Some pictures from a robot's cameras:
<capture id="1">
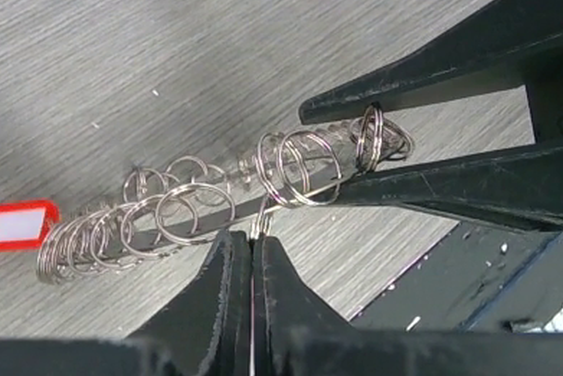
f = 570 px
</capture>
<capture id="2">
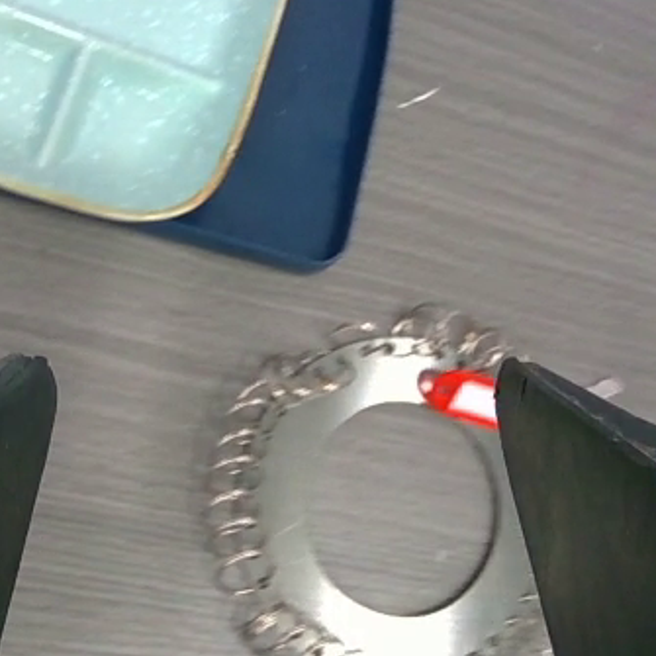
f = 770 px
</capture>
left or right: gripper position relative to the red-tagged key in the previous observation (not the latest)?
Right
